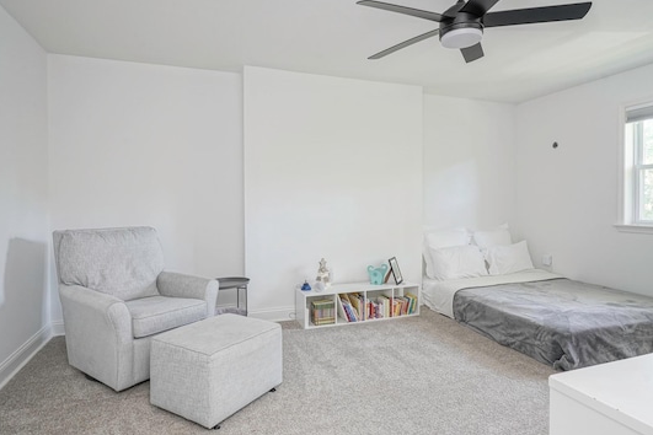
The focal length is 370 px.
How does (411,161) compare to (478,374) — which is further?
(411,161)

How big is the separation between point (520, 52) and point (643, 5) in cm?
86

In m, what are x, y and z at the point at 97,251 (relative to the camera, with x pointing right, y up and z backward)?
(-1.65, -0.24, -2.75)

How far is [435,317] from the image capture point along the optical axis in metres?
3.75

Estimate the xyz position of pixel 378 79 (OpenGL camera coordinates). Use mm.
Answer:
(544, 1444, -3819)

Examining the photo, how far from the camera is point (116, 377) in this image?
89.0 inches

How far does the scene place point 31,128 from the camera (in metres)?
2.93

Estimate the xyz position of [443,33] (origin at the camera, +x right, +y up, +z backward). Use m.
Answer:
(0.66, 1.04, -2.05)

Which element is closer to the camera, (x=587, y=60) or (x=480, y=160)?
(x=587, y=60)

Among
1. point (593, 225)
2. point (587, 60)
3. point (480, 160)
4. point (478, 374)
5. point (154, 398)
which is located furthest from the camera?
point (480, 160)

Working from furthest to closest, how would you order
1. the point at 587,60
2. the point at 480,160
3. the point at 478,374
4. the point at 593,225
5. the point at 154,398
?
the point at 480,160 > the point at 593,225 > the point at 587,60 > the point at 478,374 > the point at 154,398

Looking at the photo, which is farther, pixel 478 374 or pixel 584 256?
pixel 584 256

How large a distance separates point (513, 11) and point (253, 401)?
259 cm

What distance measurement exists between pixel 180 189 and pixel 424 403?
2.80 meters

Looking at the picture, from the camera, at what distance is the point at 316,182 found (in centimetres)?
377

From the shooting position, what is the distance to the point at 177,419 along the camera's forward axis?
2031 millimetres

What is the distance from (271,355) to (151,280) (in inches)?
50.7

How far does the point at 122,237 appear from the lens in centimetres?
294

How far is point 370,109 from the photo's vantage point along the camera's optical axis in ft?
12.8

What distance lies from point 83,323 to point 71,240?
62 centimetres

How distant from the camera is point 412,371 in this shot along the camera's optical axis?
256 centimetres

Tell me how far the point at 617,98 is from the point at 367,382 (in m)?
3.68

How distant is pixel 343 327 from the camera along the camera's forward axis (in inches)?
137
